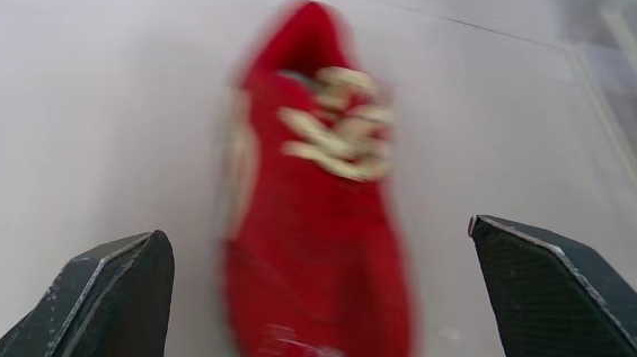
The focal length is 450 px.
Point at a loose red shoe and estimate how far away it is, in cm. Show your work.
Pixel: (316, 235)
Edges: (221, 217), (384, 200)
Span in the image = √((384 - 221)² + (217 - 200)²) = 164 px
True span ≈ 6.2 cm
Distance from the camera = focal length × true span / span in the image = 450 × 6.2 / 164 = 17.0 cm
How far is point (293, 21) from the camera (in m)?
0.196
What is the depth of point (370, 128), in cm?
16.4
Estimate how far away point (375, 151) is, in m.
0.162
